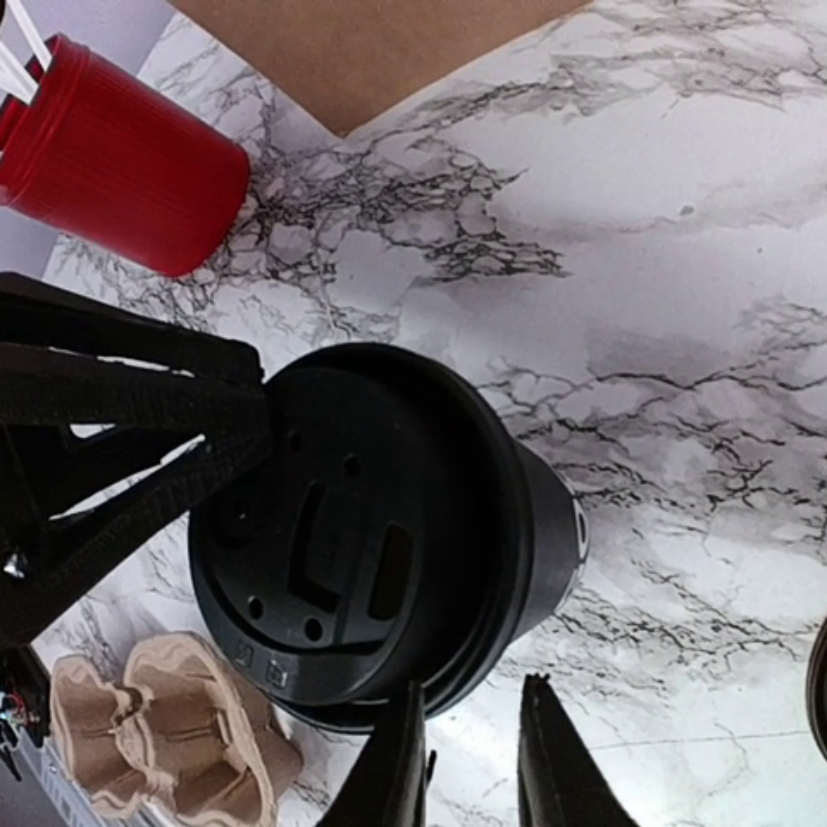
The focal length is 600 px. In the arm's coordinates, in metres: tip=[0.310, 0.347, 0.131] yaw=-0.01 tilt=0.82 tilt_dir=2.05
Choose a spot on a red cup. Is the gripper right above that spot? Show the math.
Red cup: pixel (105, 162)
Going straight down, the gripper lands at: (620, 626)
Error right in the picture ~ -0.227 m
Error up in the picture ~ 0.225 m
Picture right, in the arm's axes = (cos(yaw), sin(yaw)) = (cos(-0.01), sin(-0.01)) = (1.000, -0.010)
Picture up, in the arm's axes = (-sin(yaw), cos(yaw)) = (0.010, 1.000)
Move = error right * picture right + error up * picture up = -0.227 * (1.000, -0.010) + 0.225 * (0.010, 1.000) = (-0.225, 0.227) m
New position = tip + move = (0.310, 0.347) + (-0.225, 0.227) = (0.085, 0.574) m
Length of the move = sqrt((-0.225)**2 + 0.227**2) = 0.320 m
Lined up (within 0.02 m)? 0.320 >= 0.02, so no
